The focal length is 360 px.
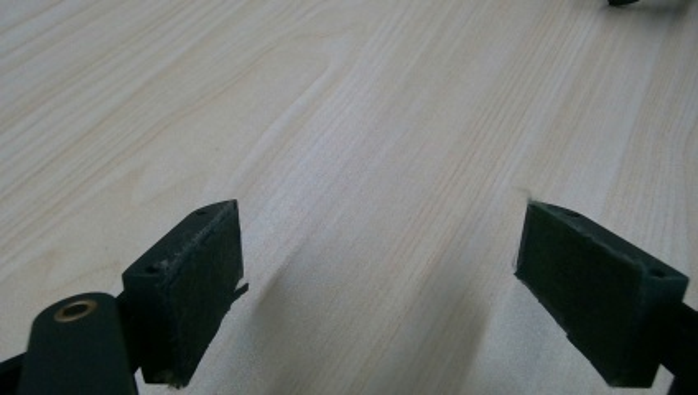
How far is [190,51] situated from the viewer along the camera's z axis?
16.4 cm

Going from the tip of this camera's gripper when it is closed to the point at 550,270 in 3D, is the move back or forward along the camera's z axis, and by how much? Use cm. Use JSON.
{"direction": "back", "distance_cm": 2.9}

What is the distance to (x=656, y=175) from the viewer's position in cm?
13.6

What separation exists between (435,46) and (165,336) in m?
0.158

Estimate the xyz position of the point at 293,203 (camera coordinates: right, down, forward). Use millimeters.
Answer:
(-20, 2, 130)

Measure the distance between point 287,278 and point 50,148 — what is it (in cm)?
11.0

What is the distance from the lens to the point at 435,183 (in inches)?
5.27

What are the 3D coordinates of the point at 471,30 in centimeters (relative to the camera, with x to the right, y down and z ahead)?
(5.9, -8.1, 17.1)

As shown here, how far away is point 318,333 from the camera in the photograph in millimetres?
110

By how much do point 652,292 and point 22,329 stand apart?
16.0 cm

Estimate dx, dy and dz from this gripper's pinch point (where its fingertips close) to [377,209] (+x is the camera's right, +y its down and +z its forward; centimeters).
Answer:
(0.1, -0.3, 1.5)

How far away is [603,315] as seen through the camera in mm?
70

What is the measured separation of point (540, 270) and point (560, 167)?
6.8 centimetres

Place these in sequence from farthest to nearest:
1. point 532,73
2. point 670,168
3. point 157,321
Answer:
point 532,73, point 670,168, point 157,321

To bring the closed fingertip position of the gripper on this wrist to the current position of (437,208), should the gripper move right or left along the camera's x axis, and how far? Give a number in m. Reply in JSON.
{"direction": "right", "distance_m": 0.022}

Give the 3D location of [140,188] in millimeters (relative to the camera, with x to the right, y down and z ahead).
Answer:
(-77, -3, 132)

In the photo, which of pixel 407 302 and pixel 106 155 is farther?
pixel 106 155

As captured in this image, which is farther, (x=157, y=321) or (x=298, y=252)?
(x=298, y=252)

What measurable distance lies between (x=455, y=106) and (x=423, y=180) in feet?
0.130

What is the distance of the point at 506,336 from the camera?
0.110 metres

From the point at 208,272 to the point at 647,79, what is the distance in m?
0.196

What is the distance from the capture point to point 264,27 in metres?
0.171

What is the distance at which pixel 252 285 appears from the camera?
117 millimetres

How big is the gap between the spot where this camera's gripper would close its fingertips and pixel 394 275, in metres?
0.020

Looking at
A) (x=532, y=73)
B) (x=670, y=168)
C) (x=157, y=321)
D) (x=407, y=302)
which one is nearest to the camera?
(x=157, y=321)

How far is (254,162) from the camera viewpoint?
0.137 meters

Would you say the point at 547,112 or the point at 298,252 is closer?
the point at 298,252
